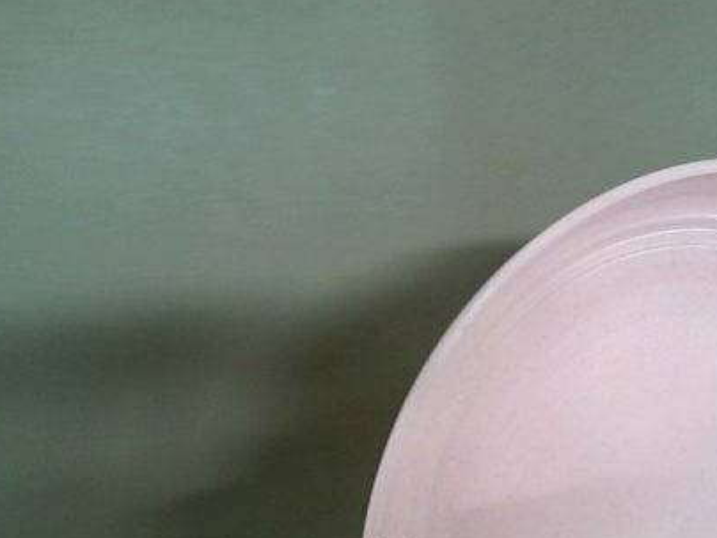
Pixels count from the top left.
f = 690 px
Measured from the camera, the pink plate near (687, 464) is 0.186 metres away.
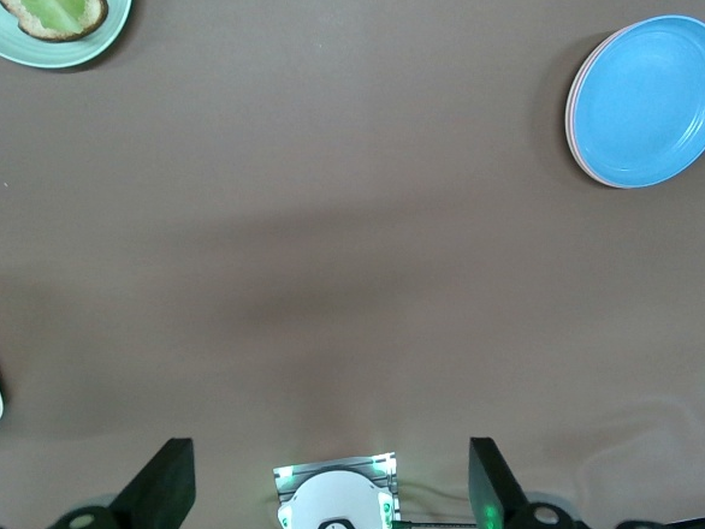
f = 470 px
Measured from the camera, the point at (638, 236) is 0.654 metres away.
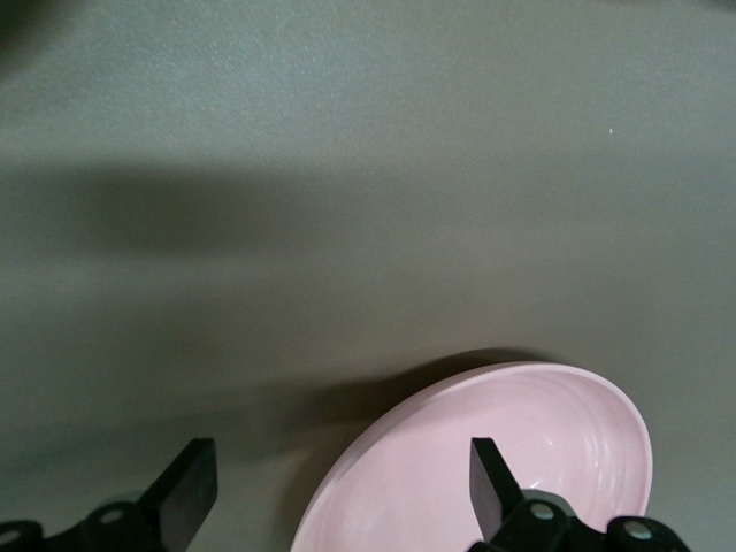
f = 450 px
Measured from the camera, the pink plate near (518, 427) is 0.225 metres away.
